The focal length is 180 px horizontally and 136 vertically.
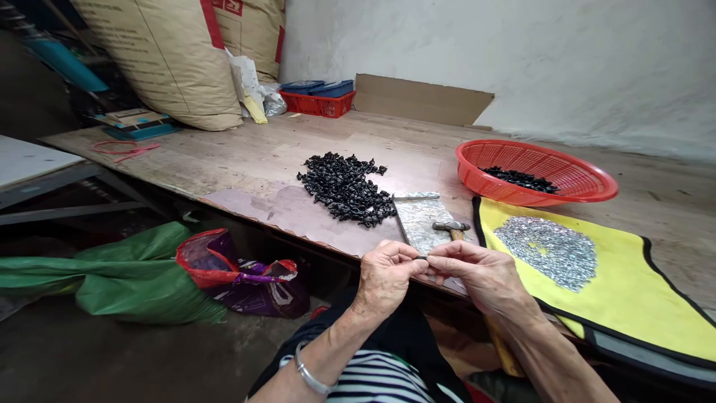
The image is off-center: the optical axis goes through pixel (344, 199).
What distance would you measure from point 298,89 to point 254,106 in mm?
217

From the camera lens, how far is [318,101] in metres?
0.796

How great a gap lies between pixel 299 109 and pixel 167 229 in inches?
36.51

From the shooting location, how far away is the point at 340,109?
836mm

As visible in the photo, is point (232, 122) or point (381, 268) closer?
point (381, 268)

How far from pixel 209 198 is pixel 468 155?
2.289ft

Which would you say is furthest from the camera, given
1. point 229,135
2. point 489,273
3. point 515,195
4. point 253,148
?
point 229,135

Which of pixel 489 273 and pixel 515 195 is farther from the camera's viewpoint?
pixel 515 195

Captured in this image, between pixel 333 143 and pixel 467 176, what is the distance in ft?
1.478

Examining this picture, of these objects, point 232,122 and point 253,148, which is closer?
point 253,148

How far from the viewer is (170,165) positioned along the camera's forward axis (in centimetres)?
51.1

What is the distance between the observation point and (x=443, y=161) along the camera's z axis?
58.3cm

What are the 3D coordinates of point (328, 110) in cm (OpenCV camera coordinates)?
(-7.6, -55.6, 82.9)

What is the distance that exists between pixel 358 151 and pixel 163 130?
0.732 metres

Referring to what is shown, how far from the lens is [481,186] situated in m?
0.396

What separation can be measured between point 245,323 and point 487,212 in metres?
1.127

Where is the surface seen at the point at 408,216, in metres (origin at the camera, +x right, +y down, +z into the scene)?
(0.131, 0.045, 0.363)

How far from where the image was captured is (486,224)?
35.7 centimetres

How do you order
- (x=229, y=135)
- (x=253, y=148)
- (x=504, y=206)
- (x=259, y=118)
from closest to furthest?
(x=504, y=206), (x=253, y=148), (x=229, y=135), (x=259, y=118)

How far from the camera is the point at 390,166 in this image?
0.531 meters

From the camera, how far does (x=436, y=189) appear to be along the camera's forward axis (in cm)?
46.0

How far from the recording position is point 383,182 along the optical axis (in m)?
0.469

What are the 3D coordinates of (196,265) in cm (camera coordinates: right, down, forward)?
(-42.5, 24.6, 50.7)
